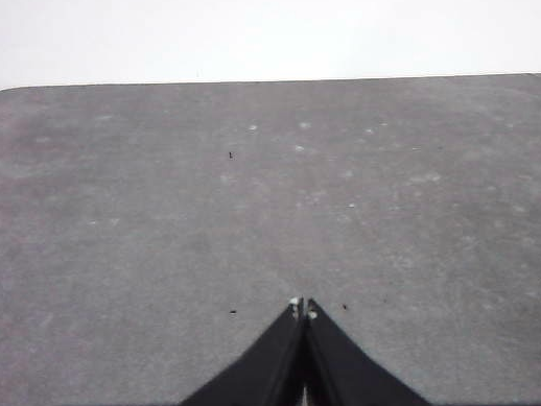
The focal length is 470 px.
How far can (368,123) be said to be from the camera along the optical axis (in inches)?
23.66

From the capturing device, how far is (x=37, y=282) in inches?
13.33

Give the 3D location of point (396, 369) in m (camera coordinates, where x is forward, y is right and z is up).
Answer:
(0.262, 0.071, -0.095)

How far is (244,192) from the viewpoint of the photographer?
1.467ft

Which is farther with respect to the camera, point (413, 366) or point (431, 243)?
point (431, 243)

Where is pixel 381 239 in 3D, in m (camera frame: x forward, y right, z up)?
(0.375, 0.089, -0.029)

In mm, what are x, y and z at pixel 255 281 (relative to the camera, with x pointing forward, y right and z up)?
(334, -11, -55)

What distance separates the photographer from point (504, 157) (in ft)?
1.67

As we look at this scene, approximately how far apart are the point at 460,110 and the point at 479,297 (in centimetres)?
39.9

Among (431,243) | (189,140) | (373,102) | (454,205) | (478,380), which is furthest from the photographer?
(373,102)

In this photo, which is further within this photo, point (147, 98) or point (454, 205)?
point (147, 98)

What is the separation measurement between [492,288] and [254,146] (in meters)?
0.31

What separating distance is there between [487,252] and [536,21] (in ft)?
1.87

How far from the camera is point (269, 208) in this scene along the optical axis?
1.382 ft

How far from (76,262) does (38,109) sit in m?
0.38

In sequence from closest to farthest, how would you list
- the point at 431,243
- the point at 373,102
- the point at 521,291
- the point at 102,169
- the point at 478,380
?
the point at 478,380 < the point at 521,291 < the point at 431,243 < the point at 102,169 < the point at 373,102

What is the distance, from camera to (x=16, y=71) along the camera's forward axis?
73.0 cm

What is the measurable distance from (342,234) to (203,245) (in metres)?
0.11

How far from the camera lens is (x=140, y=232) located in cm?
39.1

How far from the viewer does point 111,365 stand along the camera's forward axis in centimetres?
27.3

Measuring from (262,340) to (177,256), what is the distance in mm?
267

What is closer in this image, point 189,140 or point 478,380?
point 478,380

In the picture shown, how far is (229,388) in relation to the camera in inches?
3.30
